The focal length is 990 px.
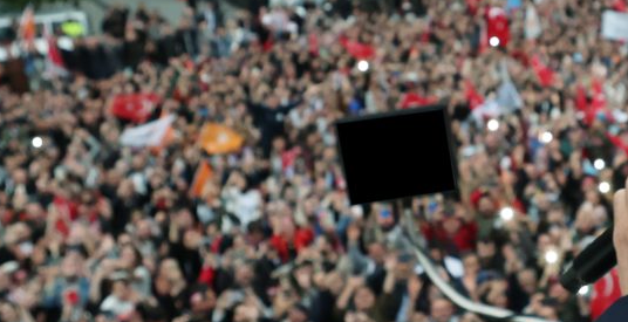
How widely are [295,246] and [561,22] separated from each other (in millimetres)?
9629

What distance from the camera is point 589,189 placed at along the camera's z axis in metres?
8.28

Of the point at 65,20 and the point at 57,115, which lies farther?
the point at 65,20

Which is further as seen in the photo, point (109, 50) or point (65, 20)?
point (65, 20)

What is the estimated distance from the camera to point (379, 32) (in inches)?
655

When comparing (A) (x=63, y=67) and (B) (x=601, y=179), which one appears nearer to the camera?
(B) (x=601, y=179)

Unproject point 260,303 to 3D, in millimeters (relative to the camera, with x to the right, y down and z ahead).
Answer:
(-354, 982, 7044)

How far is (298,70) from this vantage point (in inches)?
604

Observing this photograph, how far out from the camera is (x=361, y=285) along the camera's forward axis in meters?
6.70

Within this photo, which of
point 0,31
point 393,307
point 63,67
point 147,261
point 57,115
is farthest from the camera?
point 0,31

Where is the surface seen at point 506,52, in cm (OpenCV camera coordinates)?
(294, -167, 1495)

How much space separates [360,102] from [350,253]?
17.7 ft

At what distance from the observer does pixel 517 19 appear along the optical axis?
54.6ft

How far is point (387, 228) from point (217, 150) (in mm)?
3556

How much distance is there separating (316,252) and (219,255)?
3.70 feet

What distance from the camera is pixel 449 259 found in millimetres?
7283

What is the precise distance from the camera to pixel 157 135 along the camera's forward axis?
1185 centimetres

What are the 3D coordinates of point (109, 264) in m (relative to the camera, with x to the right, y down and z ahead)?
(-1.49, 0.75, 7.71)

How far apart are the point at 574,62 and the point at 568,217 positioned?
5.36 metres

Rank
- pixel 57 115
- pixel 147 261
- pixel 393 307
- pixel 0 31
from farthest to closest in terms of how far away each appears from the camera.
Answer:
1. pixel 0 31
2. pixel 57 115
3. pixel 147 261
4. pixel 393 307

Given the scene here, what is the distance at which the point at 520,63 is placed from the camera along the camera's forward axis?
1408 cm

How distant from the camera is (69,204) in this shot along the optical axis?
9849 millimetres

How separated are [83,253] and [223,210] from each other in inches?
55.1
